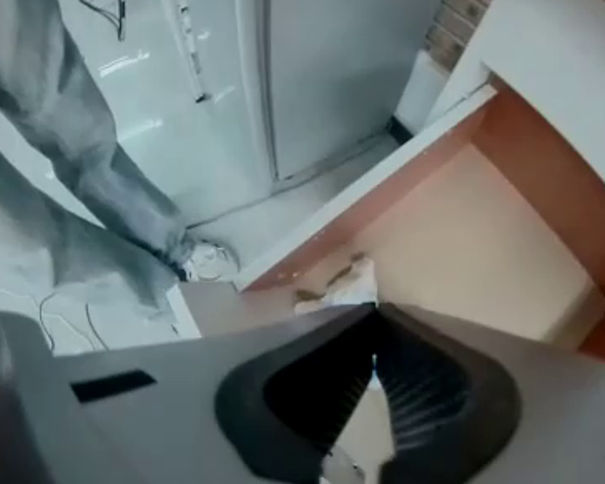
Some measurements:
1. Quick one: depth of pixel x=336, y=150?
The depth is 82.5 cm.
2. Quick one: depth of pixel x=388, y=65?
The depth is 55.4 cm.
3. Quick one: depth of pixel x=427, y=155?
The depth is 18.3 cm.
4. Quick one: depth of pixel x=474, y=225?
The depth is 23.2 cm.
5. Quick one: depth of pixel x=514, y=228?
The depth is 21.5 cm.
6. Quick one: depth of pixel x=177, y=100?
The depth is 84.3 cm.
